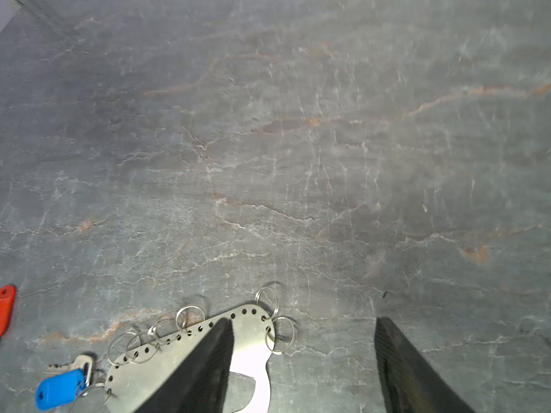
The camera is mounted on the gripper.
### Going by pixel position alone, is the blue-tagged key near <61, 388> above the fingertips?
No.

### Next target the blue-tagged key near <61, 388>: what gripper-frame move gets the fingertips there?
It needs 204 mm to the left, 136 mm down and 49 mm forward.

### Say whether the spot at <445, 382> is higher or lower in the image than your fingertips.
The spot at <445, 382> is lower in the image.

